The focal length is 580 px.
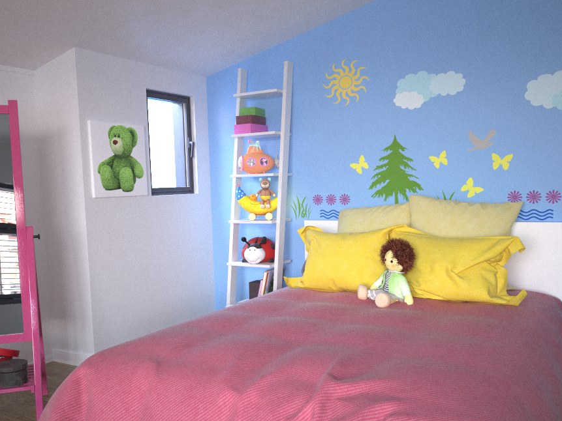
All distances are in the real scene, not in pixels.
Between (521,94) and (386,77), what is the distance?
2.56ft

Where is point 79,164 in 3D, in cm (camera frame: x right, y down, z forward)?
(-115, -26, 328)

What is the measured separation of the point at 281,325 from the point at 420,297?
2.74 ft

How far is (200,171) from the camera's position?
421 centimetres

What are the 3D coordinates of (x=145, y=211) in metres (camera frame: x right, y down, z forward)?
(-0.88, 0.01, 3.71)

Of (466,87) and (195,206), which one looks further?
(195,206)

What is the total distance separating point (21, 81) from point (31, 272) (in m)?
1.29

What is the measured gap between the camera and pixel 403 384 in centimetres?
168

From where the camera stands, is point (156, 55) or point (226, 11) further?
point (156, 55)

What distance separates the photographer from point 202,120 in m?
4.24

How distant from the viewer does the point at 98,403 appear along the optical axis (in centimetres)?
194

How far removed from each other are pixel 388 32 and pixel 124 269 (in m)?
2.16

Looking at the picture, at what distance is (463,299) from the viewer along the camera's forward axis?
273 cm

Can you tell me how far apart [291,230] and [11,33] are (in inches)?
81.2

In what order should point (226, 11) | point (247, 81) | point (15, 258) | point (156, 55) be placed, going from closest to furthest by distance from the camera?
point (15, 258), point (226, 11), point (156, 55), point (247, 81)

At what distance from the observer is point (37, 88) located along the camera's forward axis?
341 centimetres

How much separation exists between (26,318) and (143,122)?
1532 millimetres

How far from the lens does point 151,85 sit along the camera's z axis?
3776 millimetres

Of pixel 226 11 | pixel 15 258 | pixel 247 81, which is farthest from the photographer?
pixel 247 81

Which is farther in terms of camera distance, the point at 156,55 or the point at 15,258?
the point at 156,55

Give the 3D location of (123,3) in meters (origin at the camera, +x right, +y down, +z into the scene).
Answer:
(-0.78, -1.01, 2.89)

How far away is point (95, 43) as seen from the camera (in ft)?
10.7

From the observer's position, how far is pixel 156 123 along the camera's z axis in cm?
390
